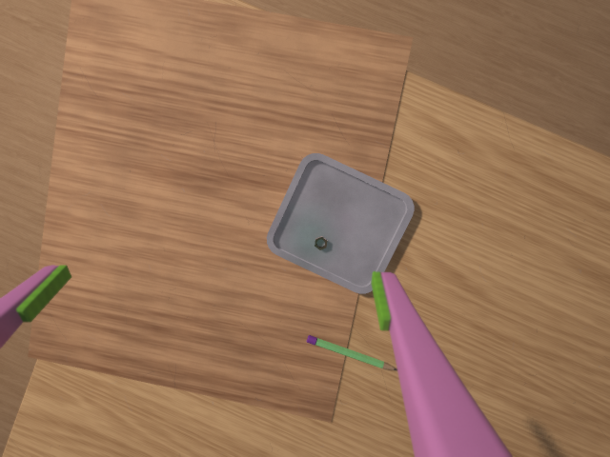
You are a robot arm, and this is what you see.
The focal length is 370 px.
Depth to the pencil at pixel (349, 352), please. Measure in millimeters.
405
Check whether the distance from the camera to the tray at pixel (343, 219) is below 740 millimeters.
yes
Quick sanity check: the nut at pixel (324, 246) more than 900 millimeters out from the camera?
no
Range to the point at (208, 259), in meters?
0.413
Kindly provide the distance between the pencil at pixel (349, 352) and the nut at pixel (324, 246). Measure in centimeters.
12.2
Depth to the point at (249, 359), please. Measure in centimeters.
42.1
